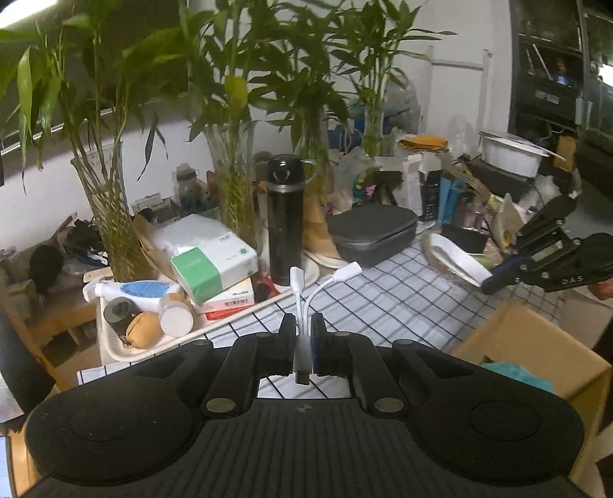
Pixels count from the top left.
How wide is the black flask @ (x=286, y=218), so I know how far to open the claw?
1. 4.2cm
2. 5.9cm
2
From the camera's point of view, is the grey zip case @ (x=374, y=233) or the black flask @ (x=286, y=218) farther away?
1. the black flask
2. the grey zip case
2
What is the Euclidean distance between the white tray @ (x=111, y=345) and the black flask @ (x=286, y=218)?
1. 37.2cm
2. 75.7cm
1
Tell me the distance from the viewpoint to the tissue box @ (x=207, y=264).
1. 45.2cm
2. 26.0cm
1
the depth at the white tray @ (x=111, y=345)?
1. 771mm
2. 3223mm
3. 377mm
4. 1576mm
3
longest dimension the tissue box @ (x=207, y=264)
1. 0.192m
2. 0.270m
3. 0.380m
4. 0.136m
4
